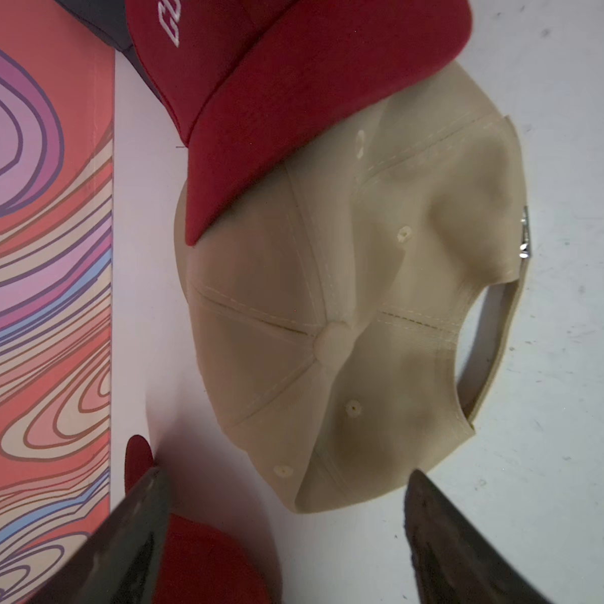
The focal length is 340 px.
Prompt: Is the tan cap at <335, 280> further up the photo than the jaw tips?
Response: yes

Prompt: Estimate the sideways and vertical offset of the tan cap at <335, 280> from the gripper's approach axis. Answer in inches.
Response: right by 0.8 inches, up by 1.5 inches

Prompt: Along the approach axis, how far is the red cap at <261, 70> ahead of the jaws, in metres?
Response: 0.098 metres

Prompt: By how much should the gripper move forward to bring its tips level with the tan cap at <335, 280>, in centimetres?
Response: 4.9 centimetres

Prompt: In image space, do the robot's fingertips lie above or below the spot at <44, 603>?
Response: above

